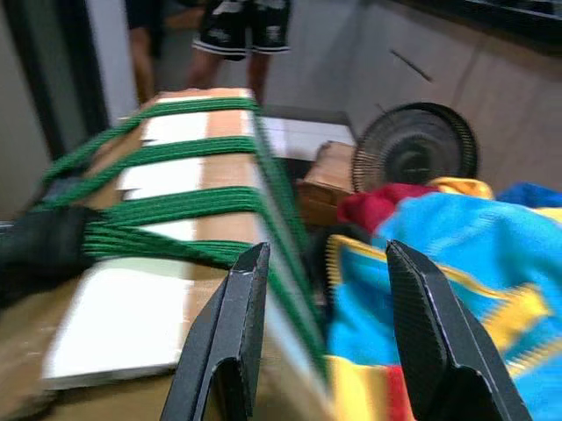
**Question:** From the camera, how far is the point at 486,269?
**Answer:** Roughly 21.6 cm

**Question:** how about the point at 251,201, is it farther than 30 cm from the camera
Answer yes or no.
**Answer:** No

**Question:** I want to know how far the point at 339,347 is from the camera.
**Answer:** Roughly 19.8 cm

